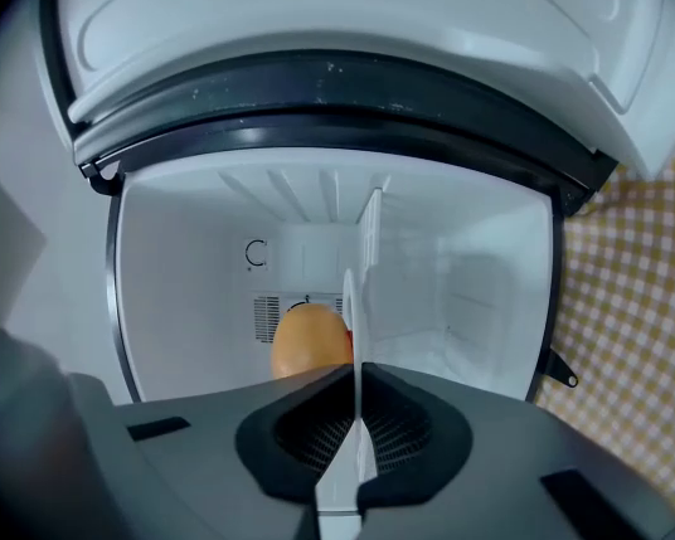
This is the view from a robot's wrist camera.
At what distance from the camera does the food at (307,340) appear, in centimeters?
13.3 cm.
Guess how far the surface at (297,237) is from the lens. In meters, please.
0.332 m.
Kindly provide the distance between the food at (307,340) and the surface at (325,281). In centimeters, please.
20.5 cm.
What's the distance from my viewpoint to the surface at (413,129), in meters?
0.087 m.
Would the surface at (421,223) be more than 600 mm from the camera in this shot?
No.
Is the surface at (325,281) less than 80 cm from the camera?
Yes.
